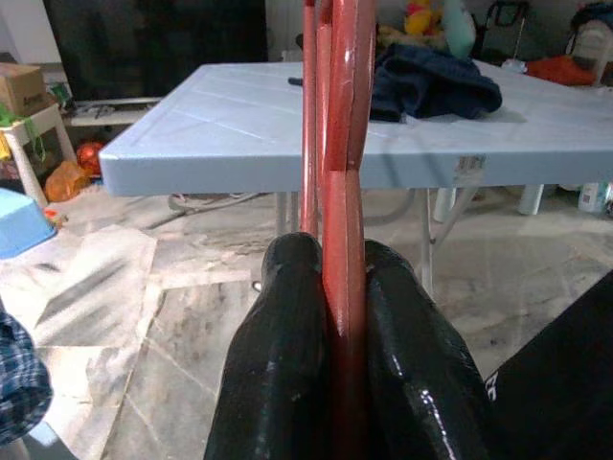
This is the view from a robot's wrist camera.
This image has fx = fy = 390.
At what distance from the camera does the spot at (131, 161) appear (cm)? 37.5 centimetres
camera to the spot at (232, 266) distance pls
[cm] 142.6 centimetres
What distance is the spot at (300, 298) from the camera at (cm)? 6.6 centimetres
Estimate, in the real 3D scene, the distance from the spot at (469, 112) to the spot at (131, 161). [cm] 41.3 centimetres
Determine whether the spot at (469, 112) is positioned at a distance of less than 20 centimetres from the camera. no
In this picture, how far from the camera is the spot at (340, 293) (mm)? 70 millimetres
